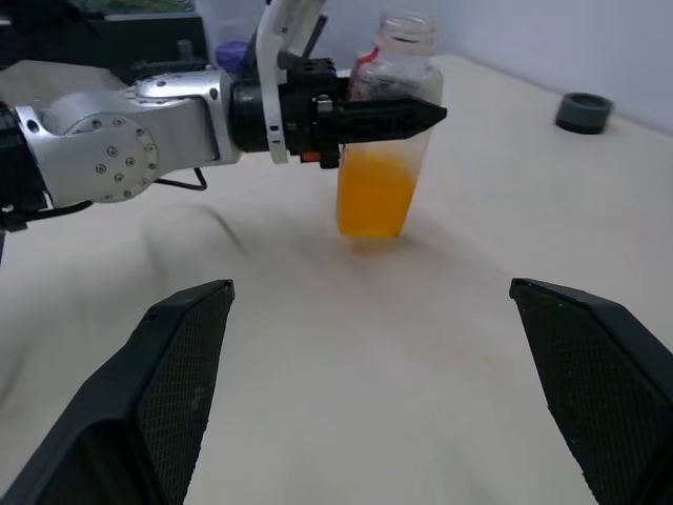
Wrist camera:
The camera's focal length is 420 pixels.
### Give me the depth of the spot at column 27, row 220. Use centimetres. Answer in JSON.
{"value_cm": 25.3}

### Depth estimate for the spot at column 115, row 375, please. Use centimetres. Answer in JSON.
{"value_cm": 6.2}

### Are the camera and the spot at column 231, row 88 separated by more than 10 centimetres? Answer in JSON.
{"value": true}

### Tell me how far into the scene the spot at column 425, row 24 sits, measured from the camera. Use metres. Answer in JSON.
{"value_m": 0.261}

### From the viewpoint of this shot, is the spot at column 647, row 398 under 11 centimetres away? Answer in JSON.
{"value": true}

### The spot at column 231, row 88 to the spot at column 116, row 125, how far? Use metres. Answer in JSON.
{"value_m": 0.078}

